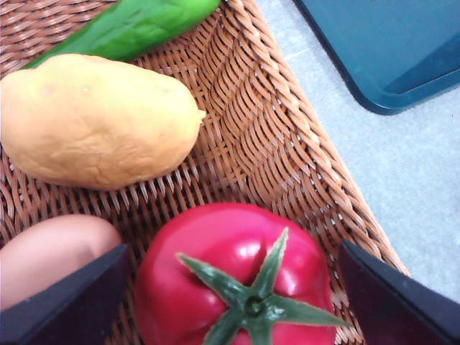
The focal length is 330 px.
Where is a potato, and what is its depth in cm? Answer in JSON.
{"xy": [97, 122], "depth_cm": 14.2}
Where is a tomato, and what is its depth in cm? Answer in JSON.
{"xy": [233, 276], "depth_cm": 11.4}
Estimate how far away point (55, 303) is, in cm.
8.2
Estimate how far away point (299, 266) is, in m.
0.121
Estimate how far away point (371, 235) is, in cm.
14.1
